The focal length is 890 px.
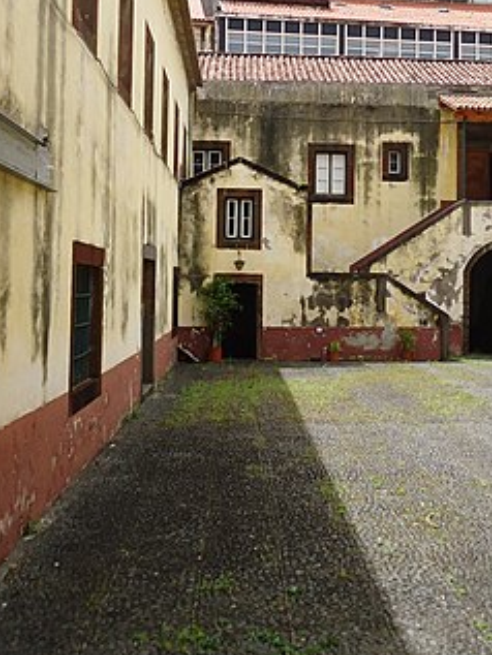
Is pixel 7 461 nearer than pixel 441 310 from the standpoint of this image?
Yes

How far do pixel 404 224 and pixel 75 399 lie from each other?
16.9m

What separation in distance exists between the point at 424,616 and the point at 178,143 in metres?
15.4

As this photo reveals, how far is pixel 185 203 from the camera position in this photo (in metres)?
20.8

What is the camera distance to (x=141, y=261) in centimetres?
1284

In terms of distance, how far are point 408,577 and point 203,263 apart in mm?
15610

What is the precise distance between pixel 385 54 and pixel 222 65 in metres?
9.57

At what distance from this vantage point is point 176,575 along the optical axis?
5.65 metres

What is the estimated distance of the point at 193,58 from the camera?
19.4 meters

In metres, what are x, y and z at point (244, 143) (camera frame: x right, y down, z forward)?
(-0.03, -4.91, 23.42)

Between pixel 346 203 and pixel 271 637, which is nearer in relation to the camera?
pixel 271 637

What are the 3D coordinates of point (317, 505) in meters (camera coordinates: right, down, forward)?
(0.58, 1.44, 7.41)

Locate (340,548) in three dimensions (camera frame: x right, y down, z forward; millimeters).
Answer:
(648, 1506, 6252)

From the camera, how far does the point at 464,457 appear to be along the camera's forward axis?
31.3 ft

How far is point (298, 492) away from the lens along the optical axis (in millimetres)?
7816

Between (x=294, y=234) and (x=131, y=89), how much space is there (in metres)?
10.0

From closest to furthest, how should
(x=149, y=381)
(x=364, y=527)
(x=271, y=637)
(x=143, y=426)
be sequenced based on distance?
(x=271, y=637)
(x=364, y=527)
(x=143, y=426)
(x=149, y=381)

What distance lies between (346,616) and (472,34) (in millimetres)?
32865

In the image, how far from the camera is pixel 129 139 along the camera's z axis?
36.1 feet

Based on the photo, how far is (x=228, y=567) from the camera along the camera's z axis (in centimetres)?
582

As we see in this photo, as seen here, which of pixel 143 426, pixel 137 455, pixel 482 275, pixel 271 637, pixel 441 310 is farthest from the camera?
pixel 482 275

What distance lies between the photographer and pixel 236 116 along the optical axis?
23.4 m

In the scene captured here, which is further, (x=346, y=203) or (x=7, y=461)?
(x=346, y=203)
